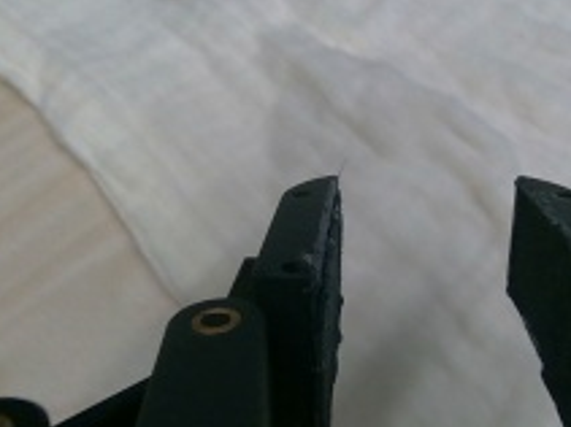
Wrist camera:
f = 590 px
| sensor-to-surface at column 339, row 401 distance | 13.4 cm |
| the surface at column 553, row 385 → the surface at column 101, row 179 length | 12.6 cm |
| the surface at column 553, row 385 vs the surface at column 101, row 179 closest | The surface at column 553, row 385 |
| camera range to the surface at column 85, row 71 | 18.2 cm |
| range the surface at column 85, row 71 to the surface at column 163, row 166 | 4.2 cm |
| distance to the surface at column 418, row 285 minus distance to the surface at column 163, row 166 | -2.3 cm |
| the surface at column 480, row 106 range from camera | 16.2 cm |
